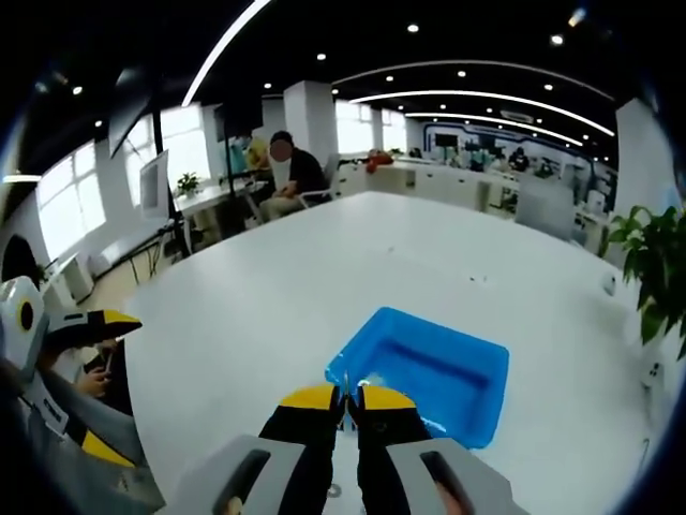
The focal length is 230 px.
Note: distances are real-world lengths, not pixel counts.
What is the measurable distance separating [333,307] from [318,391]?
10.56 inches

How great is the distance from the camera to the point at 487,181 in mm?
2007

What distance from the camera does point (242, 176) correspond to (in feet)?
4.93

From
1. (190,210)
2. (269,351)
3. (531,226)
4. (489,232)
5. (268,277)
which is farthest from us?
(190,210)

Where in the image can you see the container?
(429, 370)

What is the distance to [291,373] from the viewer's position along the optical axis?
254 mm

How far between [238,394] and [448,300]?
346mm

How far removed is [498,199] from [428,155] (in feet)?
9.06

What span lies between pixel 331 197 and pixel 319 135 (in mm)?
2467

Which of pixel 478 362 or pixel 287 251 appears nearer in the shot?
pixel 478 362

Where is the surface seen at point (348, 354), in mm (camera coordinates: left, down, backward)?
(-3, 83, -225)

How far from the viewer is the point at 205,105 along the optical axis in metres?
2.69

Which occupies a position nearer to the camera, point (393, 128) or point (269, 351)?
point (269, 351)

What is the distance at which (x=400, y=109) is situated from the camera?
16.999 feet

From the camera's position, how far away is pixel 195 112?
8.601ft

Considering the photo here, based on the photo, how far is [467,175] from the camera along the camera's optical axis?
2137mm

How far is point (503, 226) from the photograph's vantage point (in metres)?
0.66

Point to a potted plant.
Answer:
[654,269]

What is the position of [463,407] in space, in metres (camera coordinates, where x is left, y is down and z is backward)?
(-0.129, 0.145, -0.192)
